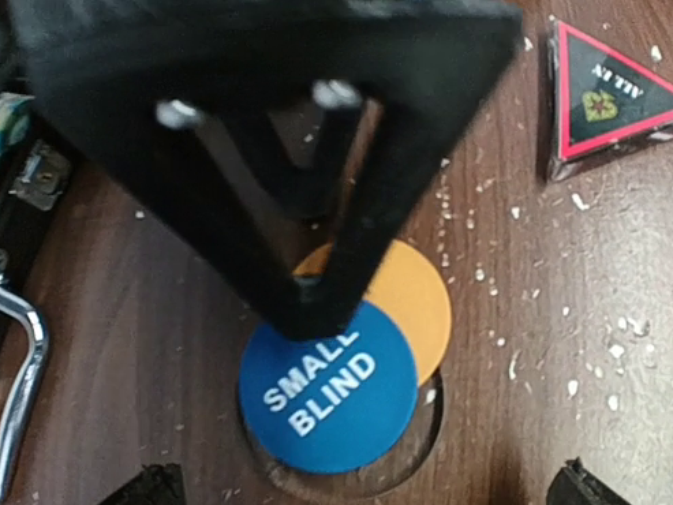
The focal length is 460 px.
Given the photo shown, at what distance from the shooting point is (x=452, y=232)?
0.14 m

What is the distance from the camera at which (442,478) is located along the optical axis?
0.12 meters

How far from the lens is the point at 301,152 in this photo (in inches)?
6.42

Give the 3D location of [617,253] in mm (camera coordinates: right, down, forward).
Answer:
(85, 0, 121)

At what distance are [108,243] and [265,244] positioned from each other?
119 millimetres

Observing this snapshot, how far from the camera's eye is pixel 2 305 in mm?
156

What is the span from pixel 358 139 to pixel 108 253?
110 millimetres

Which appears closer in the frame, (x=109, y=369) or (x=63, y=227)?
(x=109, y=369)

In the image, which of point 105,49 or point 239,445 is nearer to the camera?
point 105,49

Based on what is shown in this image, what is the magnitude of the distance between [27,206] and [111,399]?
3.73 inches

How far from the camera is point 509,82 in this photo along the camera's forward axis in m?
0.15

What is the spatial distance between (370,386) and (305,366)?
0.060 feet

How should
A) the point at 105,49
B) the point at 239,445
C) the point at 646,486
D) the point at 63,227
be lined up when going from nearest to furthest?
the point at 105,49, the point at 646,486, the point at 239,445, the point at 63,227

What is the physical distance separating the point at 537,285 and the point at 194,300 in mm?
112

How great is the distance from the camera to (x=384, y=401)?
0.362 ft

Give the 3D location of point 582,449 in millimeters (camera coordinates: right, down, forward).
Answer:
(68, 55, 107)

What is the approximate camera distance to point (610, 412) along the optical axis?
0.352ft

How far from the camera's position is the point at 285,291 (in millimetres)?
95

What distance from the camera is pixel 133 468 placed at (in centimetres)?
14.1

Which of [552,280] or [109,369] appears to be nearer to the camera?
[552,280]

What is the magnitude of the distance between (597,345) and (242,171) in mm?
135

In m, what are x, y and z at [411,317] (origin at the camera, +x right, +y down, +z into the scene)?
(0.020, 0.017, 0.119)

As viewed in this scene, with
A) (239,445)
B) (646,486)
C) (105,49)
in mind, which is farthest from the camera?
(239,445)
